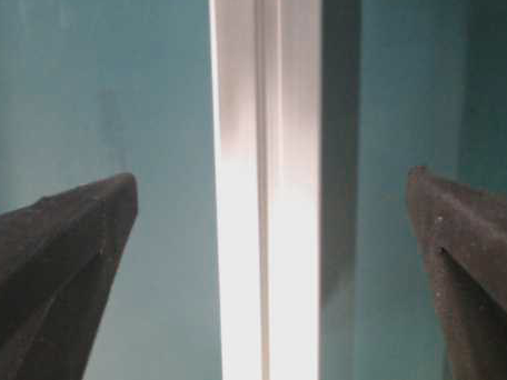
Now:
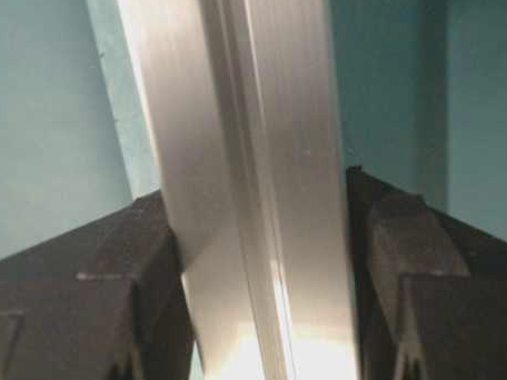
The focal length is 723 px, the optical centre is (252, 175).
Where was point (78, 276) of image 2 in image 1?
on the gripper
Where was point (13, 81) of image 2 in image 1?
out of view
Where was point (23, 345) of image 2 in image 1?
out of view
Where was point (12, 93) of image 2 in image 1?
out of view
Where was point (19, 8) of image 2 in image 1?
out of view
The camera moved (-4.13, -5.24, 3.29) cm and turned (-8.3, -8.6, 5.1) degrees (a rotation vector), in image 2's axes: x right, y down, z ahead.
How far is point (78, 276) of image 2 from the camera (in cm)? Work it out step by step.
Same point in image 1: it moves with the camera, so can't triangulate
Estimated depth: about 9.3 cm
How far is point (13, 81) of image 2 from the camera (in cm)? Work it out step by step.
Same point in image 1: out of view, so can't triangulate
Estimated depth: about 20.0 cm
